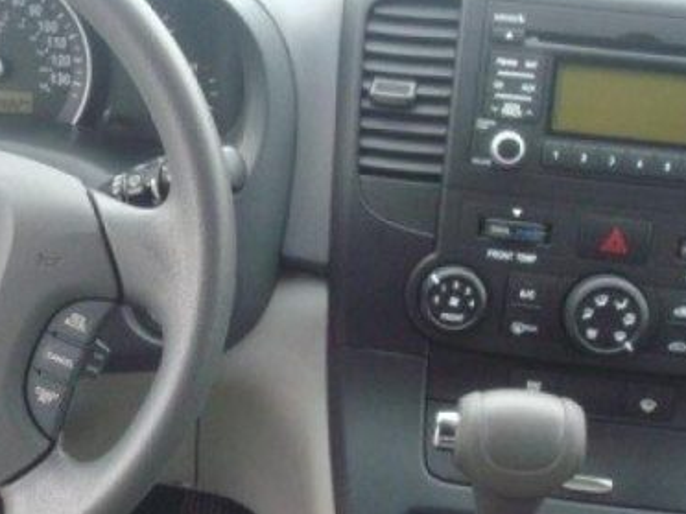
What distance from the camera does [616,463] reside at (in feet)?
4.52

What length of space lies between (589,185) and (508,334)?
6.0 inches

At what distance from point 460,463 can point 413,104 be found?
36 cm

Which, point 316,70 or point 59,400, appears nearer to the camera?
point 59,400

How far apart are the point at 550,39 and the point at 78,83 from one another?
446mm

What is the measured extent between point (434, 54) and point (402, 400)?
32 cm

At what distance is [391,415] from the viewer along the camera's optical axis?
1373 millimetres

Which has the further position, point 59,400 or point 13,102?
point 13,102

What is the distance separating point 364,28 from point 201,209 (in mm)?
339

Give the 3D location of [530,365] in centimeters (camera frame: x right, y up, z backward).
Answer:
(17, -10, -137)

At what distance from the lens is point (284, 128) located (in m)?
1.33

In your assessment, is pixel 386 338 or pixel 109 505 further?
pixel 386 338

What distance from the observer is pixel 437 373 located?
137 cm

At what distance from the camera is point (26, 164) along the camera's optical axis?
3.76 ft

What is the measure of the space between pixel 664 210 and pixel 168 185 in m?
0.46

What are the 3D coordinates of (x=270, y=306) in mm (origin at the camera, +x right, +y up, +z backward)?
(-71, -48, -1403)

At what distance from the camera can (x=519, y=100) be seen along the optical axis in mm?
1298

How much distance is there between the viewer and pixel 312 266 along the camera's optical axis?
139cm

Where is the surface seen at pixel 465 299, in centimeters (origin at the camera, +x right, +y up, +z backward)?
(11, -4, -133)

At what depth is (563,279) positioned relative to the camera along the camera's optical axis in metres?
1.33

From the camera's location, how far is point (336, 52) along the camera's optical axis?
1.34 meters
